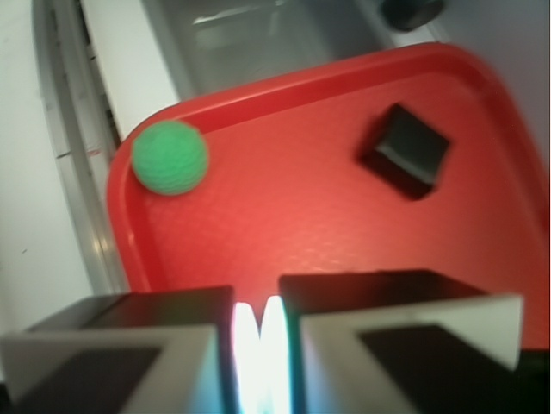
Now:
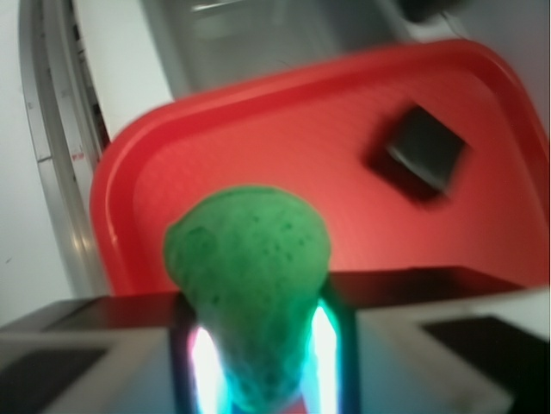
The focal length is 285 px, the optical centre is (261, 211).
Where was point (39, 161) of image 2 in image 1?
[57, 157]
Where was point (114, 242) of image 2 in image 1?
[129, 234]
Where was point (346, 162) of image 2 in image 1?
[339, 158]
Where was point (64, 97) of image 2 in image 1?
[80, 100]
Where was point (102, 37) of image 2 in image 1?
[114, 46]
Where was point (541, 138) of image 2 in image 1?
[521, 134]
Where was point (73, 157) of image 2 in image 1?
[89, 153]
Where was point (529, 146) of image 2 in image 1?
[511, 141]
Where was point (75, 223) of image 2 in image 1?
[91, 215]
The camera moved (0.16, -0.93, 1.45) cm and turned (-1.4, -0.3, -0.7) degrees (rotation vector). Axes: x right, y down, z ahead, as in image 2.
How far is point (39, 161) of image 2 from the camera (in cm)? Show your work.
Match in image 1: (57, 157)
Lens distortion: too large to triangulate
Depth by eye ~ 14.6 cm
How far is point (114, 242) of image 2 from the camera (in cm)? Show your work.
Match in image 1: (129, 234)
Lens distortion: small
Corrected for the turn = (129, 234) rotated by (1.4, 0.3, 0.7) degrees = (131, 225)
Disparity in x = 131 - 114 = 17 px
Pixels from centre = 131 - 261 = -130 px
Depth = (focal length * move right - pixels from centre * move ahead) / disparity = (285 * 0.16 - (-130) * 1.45) / 17 = (45.6 - (-188.5)) / 17 = 234.1 / 17 = 13.8 cm
